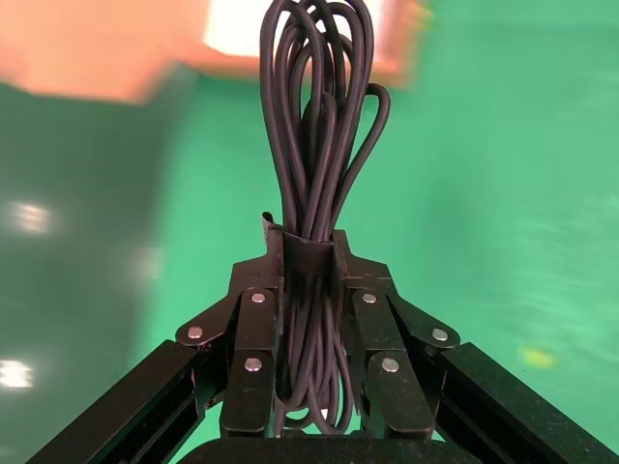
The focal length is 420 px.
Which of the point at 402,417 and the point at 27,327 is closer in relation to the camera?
the point at 402,417

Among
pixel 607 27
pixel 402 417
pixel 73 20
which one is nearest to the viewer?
pixel 402 417

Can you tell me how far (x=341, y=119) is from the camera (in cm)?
14.8

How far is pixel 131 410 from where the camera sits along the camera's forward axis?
8.1 centimetres

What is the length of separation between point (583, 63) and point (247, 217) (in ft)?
0.847

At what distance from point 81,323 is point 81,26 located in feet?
0.962

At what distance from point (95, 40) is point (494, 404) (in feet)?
1.366

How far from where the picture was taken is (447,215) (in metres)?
0.312

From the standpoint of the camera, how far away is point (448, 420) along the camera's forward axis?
103 millimetres

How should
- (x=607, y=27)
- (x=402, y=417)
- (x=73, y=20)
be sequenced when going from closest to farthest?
1. (x=402, y=417)
2. (x=607, y=27)
3. (x=73, y=20)

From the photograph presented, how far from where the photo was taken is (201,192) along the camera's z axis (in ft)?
1.213

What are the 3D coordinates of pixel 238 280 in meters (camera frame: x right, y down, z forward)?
(-0.022, 0.015, 0.131)

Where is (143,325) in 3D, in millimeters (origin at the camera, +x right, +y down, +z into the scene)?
(-165, 93, 407)

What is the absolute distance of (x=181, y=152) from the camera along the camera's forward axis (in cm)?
36.9

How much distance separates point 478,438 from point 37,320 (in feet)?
1.632

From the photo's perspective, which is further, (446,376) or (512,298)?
(512,298)

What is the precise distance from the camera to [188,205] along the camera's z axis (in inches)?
14.81

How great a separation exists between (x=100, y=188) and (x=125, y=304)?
117 millimetres

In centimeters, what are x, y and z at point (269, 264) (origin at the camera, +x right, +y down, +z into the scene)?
(-1.4, 1.1, 14.1)

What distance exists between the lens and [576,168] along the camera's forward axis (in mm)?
281

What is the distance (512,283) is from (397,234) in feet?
0.281

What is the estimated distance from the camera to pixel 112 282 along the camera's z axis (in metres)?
0.413
